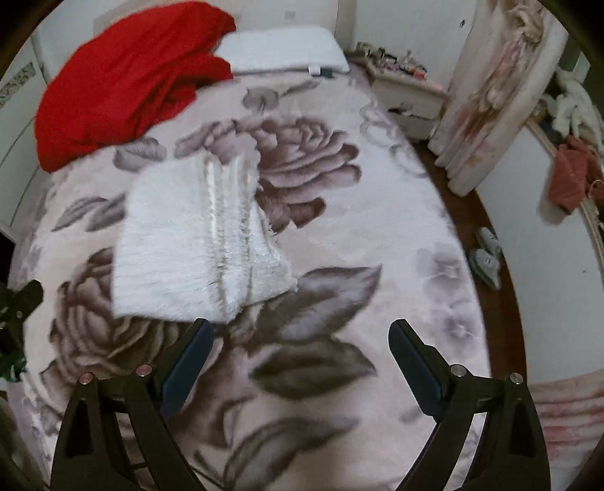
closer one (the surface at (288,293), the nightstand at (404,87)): surface at (288,293)
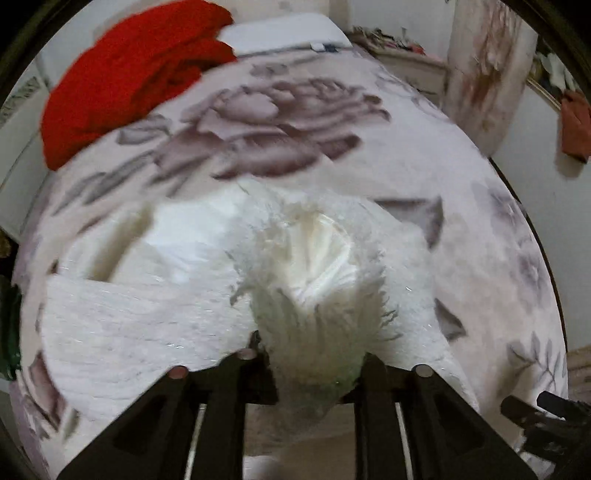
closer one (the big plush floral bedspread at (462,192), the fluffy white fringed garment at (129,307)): fluffy white fringed garment
